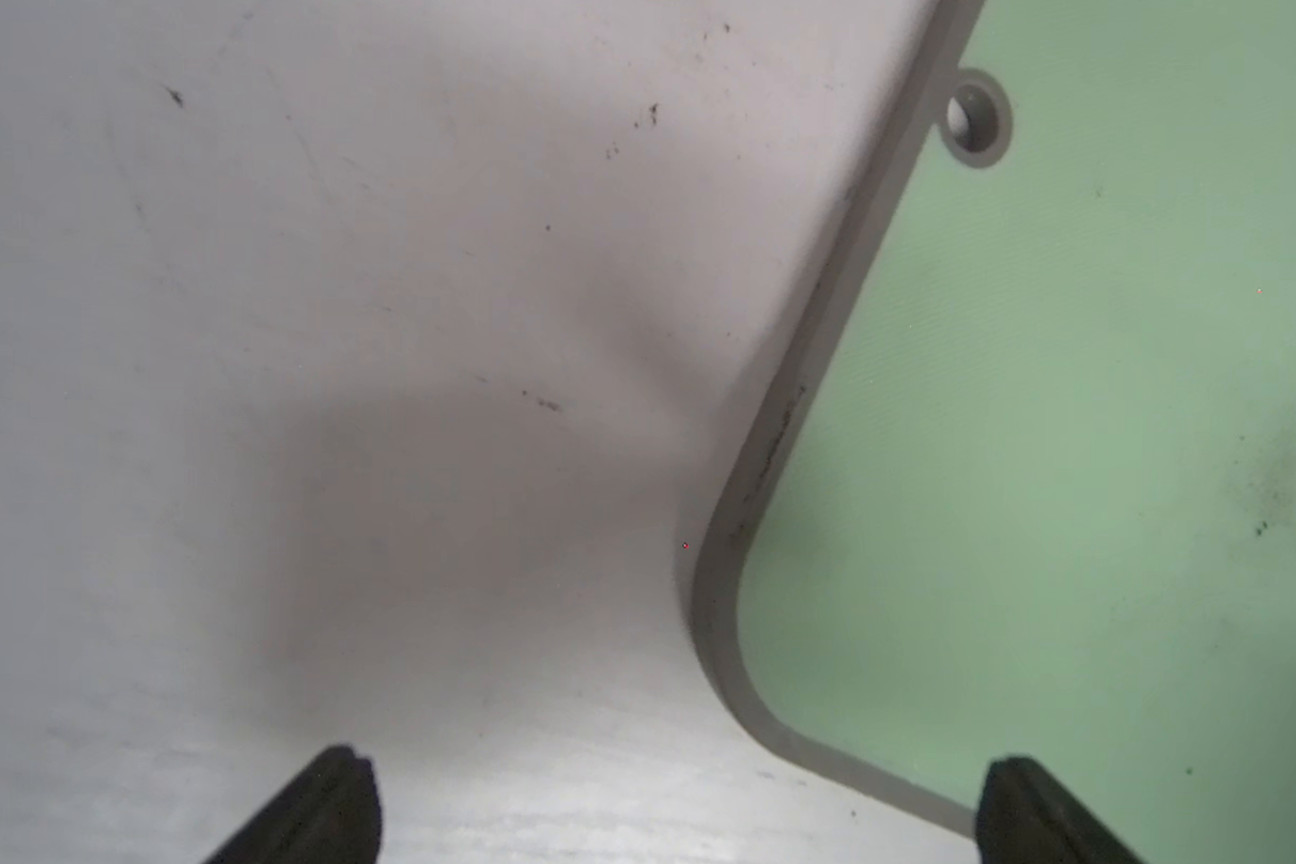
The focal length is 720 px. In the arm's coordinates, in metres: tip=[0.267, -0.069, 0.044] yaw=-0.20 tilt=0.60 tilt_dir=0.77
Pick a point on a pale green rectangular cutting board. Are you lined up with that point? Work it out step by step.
Pale green rectangular cutting board: at (1225, 282)
Where the gripper would land, going straight down: (624, 693)
Error right in the image ≈ 0.146 m
Error up in the image ≈ 0.072 m
Image right, in the arm's axes = (cos(yaw), sin(yaw)) = (cos(-0.20), sin(-0.20)) = (0.980, -0.199)
Image up, in the arm's axes = (-sin(yaw), cos(yaw)) = (0.199, 0.980)
Move = error right × image right + error up × image up = 0.146 × (0.980, -0.199) + 0.072 × (0.199, 0.980) = (0.157, 0.042) m
Target = tip + move = (0.267, -0.069) + (0.157, 0.042) = (0.424, -0.027) m
Distance to move = √(0.157² + 0.042²) = 0.163 m
Lined up (within 0.02 m)? 0.163 ≥ 0.02, so no
